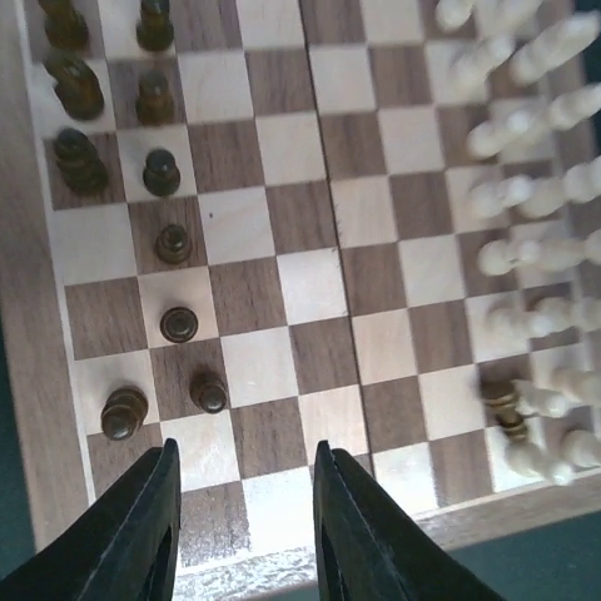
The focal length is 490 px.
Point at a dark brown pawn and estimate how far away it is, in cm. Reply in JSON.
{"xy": [153, 103], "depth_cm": 18.9}
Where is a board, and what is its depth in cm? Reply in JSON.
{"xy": [334, 287], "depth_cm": 21.6}
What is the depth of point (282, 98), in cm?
21.6
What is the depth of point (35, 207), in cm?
19.8
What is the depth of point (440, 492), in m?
0.221
